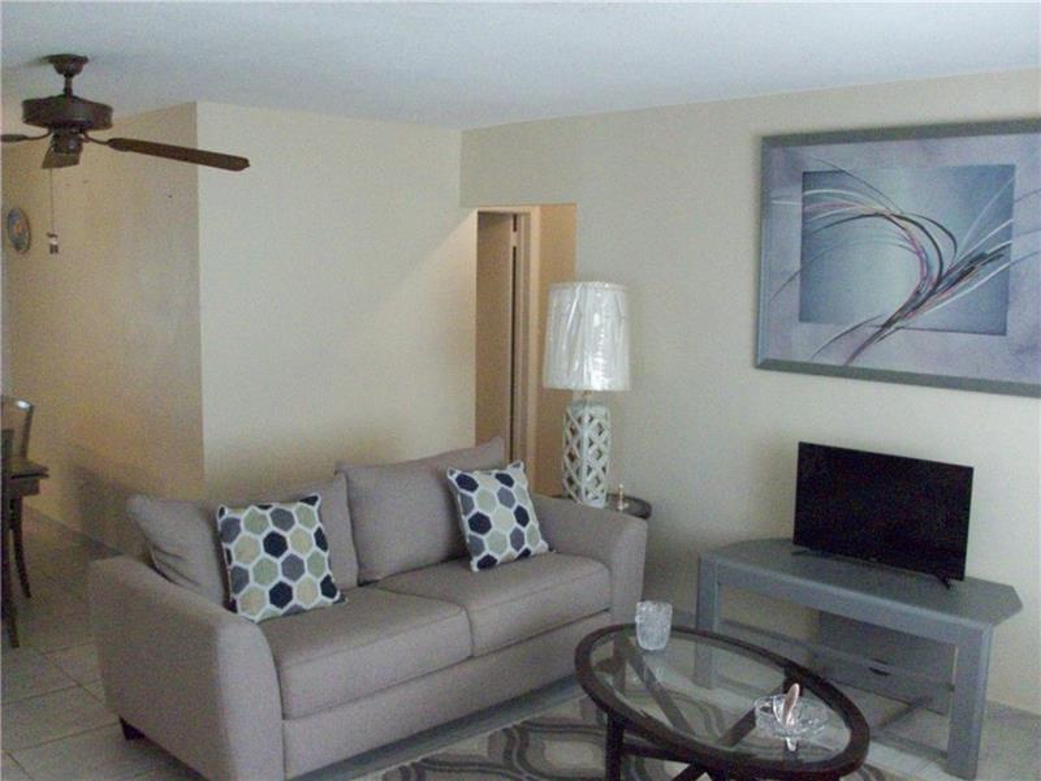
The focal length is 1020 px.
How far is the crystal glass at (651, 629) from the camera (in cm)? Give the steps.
Endpoints: (652, 600), (652, 652)
Real size ≈ 17.3 cm
Apparent size = 652 - 600 = 52 px
Distance = focal length * real size / apparent size = 1020 * 17.3 / 52 = 339.3 cm
